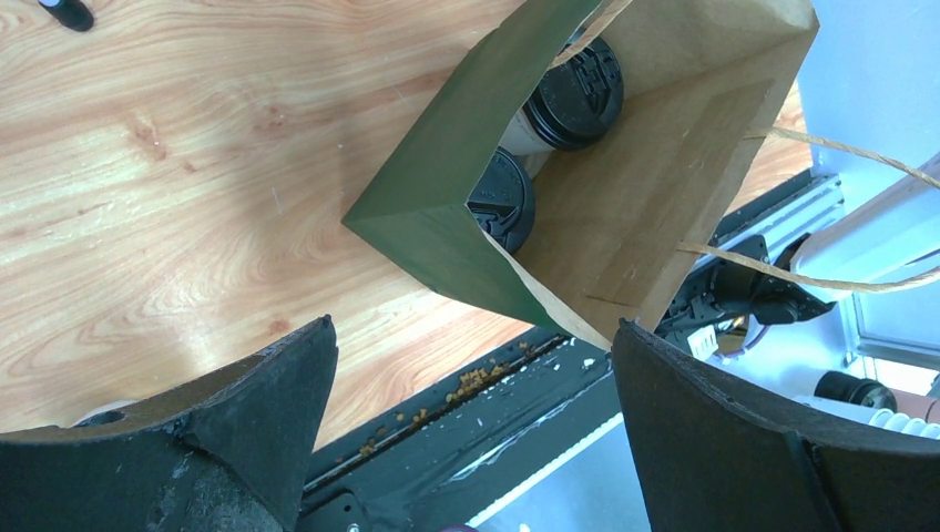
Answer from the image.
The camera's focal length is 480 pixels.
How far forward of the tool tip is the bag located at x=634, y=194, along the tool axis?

around 14.1 cm

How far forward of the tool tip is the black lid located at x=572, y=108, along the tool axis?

around 22.6 cm

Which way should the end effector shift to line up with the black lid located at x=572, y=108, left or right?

right

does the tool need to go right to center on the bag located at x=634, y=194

yes

